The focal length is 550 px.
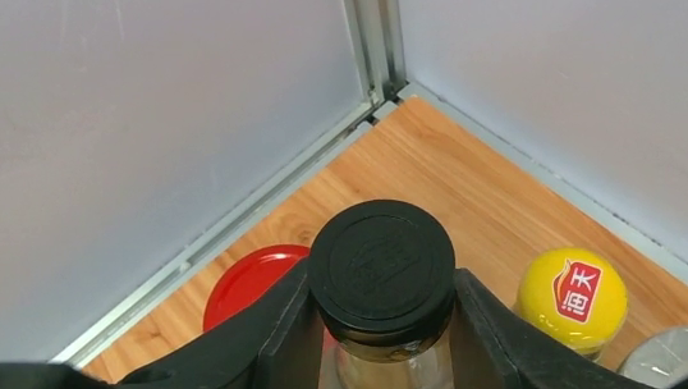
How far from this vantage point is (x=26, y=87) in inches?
12.26

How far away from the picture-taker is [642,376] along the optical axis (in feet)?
0.587

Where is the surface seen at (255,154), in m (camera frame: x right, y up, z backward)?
(-0.072, 0.033, -0.464)

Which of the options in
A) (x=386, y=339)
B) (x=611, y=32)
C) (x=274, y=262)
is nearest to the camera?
(x=386, y=339)

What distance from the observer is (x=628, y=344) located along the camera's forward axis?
0.325 metres

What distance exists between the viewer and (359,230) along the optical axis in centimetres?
12.2

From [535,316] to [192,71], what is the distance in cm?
29.1

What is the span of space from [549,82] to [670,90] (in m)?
0.086

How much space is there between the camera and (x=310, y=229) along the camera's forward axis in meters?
0.413

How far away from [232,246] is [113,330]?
12.7cm

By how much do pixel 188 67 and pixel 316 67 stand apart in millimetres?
114

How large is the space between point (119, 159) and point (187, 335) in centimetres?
12.7

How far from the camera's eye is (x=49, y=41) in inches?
12.00

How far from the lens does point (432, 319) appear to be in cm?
11.3

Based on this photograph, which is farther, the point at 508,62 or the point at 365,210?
the point at 508,62

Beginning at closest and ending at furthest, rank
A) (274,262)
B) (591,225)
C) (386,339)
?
(386,339), (274,262), (591,225)

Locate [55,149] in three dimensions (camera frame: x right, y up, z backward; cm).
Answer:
(-17.1, 2.7, -34.3)

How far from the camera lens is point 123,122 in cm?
36.5

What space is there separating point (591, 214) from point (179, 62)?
1.008 feet

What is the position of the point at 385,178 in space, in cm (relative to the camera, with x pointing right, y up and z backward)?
(3.3, 1.2, -42.5)

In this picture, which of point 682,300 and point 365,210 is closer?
point 365,210

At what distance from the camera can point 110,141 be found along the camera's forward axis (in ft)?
1.202

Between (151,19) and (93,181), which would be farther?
(93,181)
